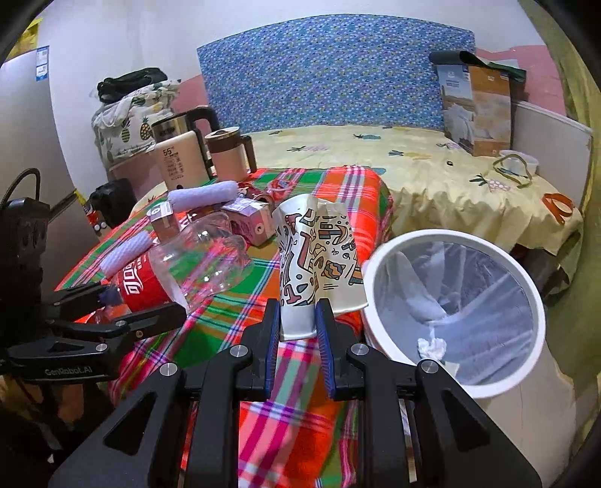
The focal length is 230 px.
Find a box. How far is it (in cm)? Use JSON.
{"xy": [251, 219], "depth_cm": 29.2}
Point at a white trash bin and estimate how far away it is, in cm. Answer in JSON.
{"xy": [449, 285], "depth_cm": 30.8}
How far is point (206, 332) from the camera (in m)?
0.214
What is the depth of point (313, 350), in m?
0.187
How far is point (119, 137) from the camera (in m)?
0.900
